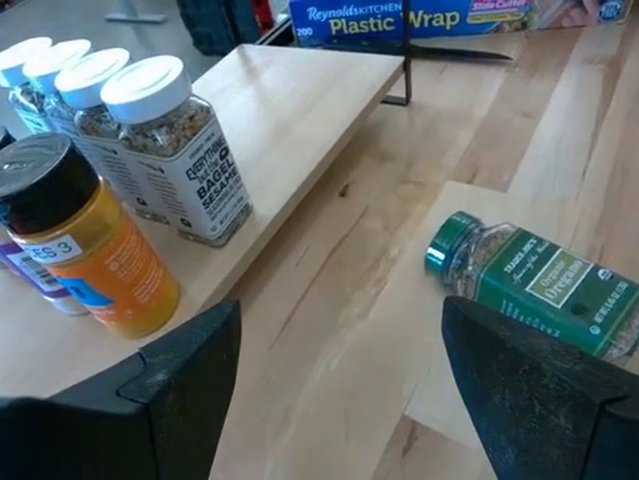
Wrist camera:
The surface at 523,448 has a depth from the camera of 0.076m.
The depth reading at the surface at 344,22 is 0.505m.
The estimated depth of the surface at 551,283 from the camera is 0.217m.
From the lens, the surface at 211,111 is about 0.235m away.
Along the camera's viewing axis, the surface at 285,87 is 0.393m out.
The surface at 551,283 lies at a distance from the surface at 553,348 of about 0.158m.
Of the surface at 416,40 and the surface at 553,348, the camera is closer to the surface at 553,348.
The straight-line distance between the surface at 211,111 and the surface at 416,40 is 0.346m.
